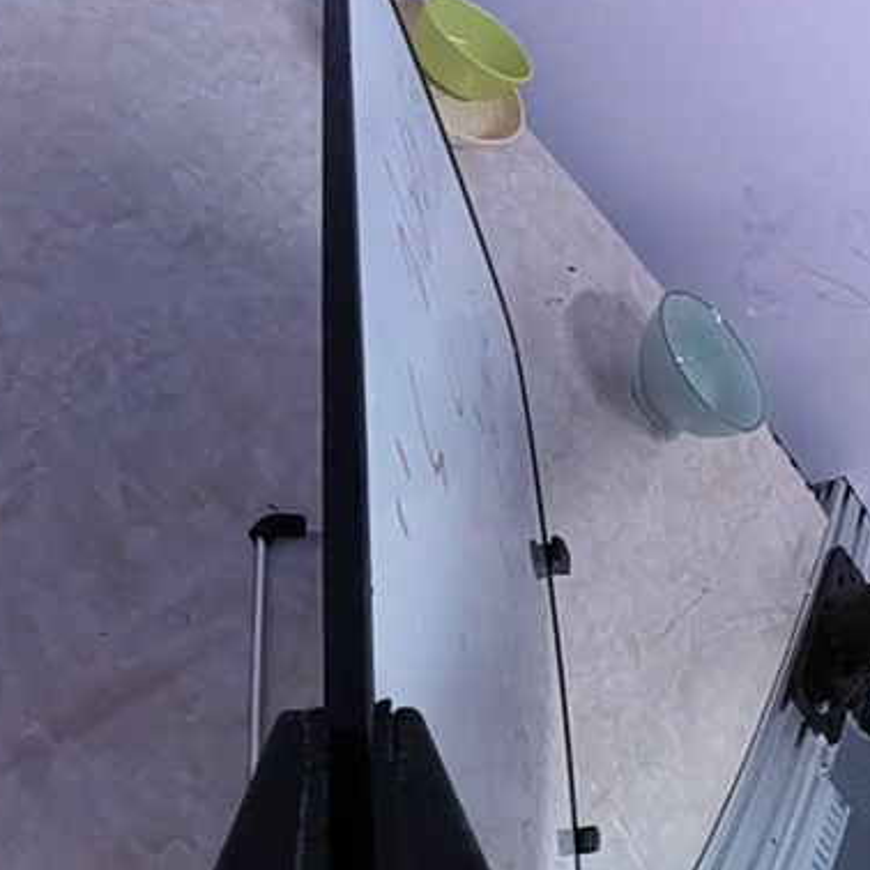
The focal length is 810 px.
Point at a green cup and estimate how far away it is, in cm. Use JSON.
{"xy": [500, 60], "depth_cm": 69.1}
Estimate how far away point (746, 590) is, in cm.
53.2
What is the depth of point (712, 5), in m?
0.648
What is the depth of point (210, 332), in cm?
40.8
